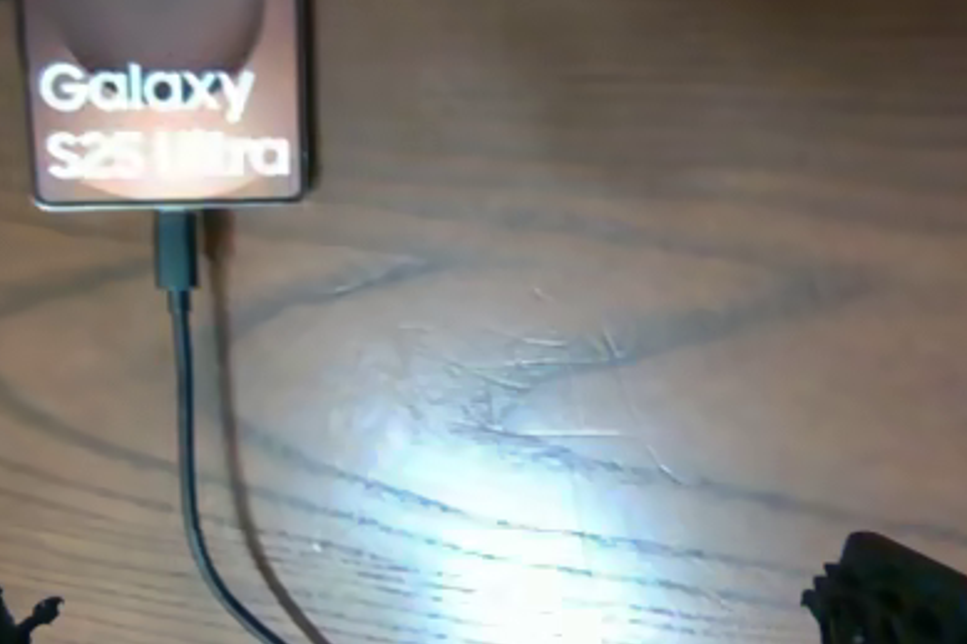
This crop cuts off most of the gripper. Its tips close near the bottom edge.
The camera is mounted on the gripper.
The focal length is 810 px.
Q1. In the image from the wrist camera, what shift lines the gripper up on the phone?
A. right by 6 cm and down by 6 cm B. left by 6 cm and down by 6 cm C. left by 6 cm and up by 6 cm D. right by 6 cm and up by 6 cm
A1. C

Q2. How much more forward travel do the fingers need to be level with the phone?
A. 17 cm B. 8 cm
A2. A

